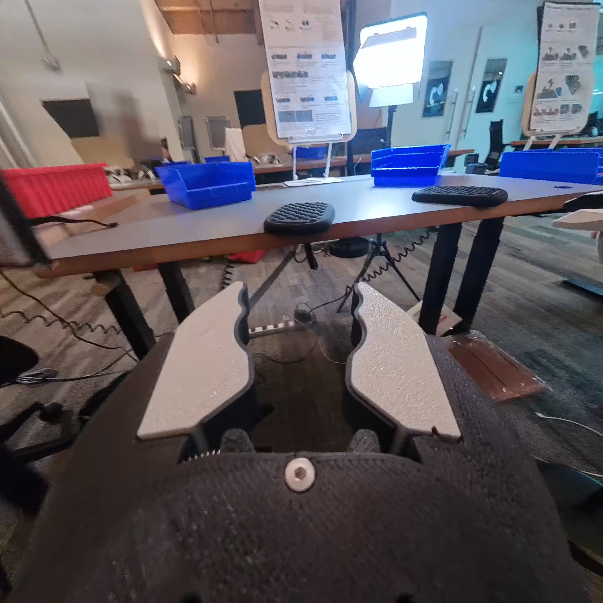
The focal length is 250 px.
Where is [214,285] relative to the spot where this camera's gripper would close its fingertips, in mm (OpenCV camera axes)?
(-688, -118, 1846)

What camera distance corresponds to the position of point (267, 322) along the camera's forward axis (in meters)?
1.516

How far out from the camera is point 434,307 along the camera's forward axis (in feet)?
3.701

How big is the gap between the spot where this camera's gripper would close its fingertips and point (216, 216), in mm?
542

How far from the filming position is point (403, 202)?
1.999ft

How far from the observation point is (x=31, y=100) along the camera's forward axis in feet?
12.029

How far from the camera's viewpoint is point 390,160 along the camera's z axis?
3.302 feet

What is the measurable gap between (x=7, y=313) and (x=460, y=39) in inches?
280.06

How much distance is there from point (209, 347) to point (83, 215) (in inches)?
28.83

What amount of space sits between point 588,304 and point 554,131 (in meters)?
0.990

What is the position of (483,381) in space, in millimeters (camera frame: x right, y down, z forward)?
(687, 301, 954)

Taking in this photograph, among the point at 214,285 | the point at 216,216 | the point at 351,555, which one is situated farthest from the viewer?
the point at 214,285

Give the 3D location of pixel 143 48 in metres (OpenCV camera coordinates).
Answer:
(-2.260, -3.631, 3.631)

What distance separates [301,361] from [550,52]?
1.658 m

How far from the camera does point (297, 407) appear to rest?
101.0 cm

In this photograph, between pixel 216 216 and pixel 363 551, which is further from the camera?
pixel 216 216

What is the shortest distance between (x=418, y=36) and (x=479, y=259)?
2.657ft

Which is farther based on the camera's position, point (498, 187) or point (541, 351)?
point (541, 351)

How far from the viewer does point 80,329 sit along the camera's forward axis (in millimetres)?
1571

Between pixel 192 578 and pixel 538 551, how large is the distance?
0.058 meters

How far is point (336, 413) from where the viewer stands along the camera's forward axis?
0.978 m

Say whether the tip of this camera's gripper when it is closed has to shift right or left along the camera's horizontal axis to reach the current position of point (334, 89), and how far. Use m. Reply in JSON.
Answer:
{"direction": "right", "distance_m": 0.122}

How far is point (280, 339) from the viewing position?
137.3cm

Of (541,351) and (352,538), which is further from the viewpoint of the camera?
(541,351)

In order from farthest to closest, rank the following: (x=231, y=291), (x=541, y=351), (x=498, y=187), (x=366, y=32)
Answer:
(x=541, y=351) > (x=366, y=32) > (x=498, y=187) > (x=231, y=291)

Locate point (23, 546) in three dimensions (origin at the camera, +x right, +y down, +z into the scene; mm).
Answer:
(-759, 669, 691)

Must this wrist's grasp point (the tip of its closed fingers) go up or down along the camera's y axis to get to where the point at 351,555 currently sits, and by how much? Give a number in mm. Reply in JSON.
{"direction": "down", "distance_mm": 49}
